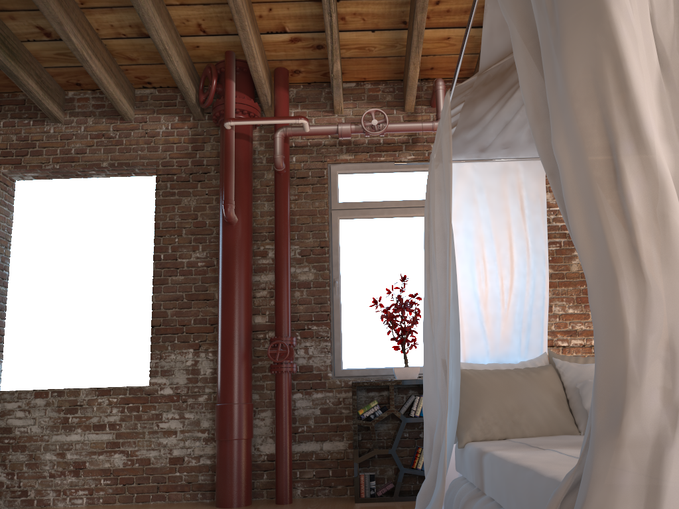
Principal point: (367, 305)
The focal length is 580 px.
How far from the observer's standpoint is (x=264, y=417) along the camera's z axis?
4.50 meters

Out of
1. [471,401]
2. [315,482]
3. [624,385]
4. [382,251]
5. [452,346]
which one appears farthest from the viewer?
[382,251]

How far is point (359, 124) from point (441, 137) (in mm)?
1754

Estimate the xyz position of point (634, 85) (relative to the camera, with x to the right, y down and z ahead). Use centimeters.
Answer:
(50, -41, 110)

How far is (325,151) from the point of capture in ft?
15.9

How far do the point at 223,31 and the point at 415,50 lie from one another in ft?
4.65

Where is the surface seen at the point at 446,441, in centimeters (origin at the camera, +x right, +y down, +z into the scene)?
(33, 58, 249)

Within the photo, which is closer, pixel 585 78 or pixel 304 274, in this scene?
pixel 585 78

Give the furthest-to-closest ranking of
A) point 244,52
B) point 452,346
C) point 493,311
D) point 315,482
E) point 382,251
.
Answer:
point 382,251, point 315,482, point 244,52, point 493,311, point 452,346

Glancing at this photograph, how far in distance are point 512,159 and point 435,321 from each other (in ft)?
3.73

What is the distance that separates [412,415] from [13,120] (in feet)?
13.5

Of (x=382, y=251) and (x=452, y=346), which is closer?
(x=452, y=346)

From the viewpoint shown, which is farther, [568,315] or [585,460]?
[568,315]

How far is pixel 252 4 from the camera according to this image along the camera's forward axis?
4.02 meters

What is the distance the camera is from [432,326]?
10.2 ft

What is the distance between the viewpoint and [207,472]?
4424 millimetres

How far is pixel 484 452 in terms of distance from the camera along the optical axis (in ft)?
7.89

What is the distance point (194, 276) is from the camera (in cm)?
468

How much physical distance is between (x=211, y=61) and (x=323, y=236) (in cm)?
163

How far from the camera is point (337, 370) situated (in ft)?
15.2

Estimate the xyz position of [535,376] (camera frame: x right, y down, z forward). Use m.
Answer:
(0.87, 0.37, 3.03)

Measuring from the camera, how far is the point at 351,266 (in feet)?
15.7

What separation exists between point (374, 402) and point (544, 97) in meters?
3.00
